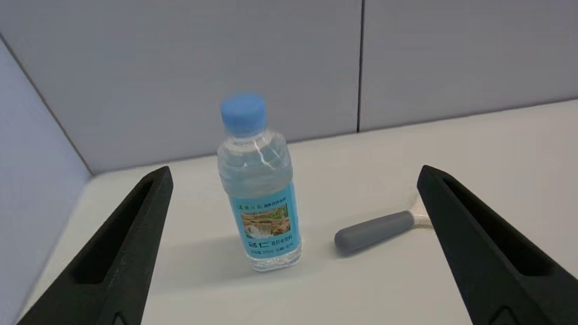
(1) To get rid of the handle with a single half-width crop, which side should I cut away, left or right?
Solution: right
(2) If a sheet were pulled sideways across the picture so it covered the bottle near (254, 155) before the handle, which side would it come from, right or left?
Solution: left
